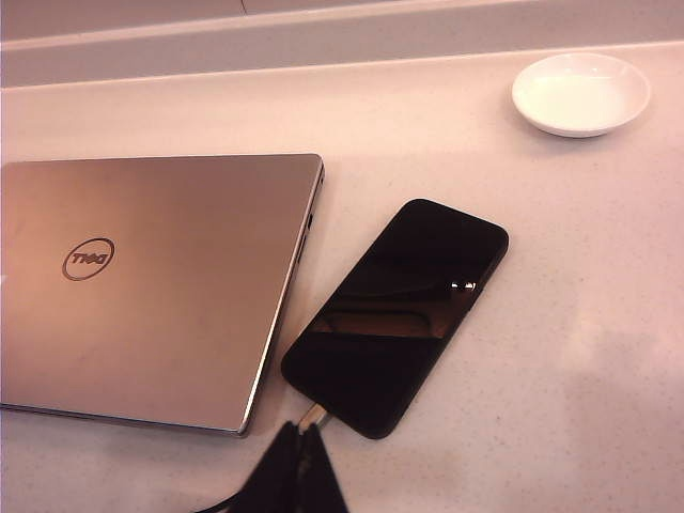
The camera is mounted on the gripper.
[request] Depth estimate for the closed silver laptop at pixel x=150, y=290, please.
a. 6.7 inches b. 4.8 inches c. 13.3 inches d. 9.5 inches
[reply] c
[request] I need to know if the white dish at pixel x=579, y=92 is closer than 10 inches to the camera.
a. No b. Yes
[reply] a
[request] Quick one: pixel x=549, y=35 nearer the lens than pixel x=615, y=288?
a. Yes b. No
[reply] b
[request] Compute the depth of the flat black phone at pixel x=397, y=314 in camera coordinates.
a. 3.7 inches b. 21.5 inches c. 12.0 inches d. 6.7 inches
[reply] c
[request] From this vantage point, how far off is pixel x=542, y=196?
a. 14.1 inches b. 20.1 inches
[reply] a
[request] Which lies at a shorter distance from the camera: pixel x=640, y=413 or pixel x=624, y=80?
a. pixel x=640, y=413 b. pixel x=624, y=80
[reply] a
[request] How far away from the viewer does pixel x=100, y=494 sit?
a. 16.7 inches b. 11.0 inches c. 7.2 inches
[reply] b
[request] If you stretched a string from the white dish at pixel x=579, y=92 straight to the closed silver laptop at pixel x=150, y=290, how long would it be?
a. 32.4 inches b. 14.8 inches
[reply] b
